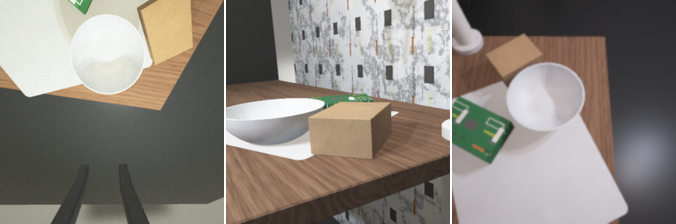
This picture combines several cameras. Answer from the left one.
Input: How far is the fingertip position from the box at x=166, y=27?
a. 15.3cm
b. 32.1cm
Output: b
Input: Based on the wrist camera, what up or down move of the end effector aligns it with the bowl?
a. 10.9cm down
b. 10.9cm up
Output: b
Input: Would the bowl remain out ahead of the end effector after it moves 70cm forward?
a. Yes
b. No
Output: b
